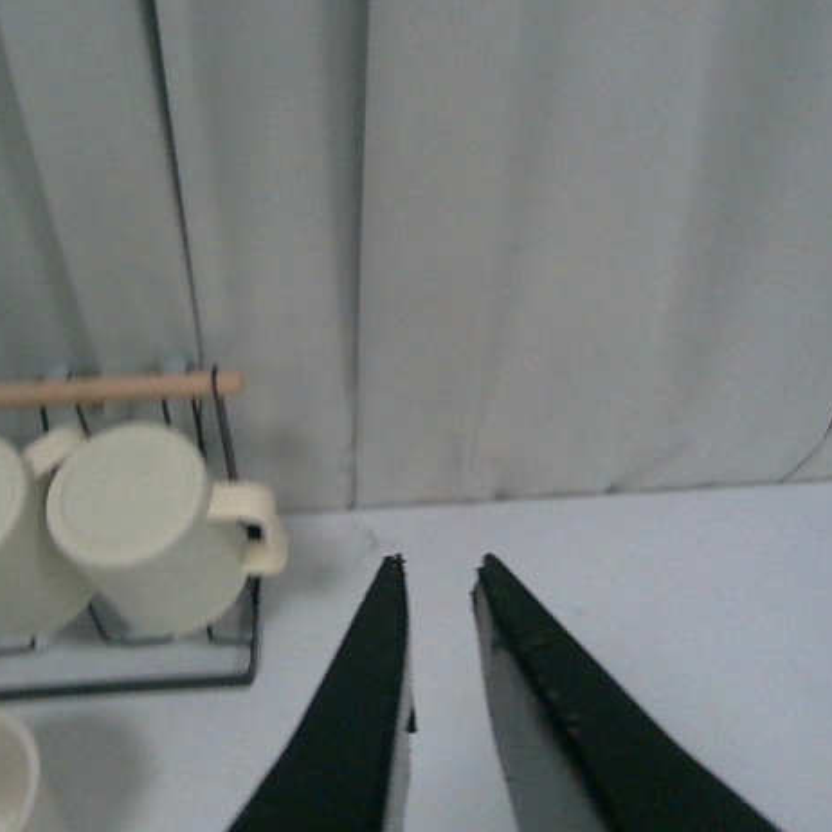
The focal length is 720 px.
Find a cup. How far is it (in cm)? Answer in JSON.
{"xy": [141, 515], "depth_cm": 32.3}
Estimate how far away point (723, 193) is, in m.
0.39
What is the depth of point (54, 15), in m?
0.32
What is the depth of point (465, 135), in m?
0.36
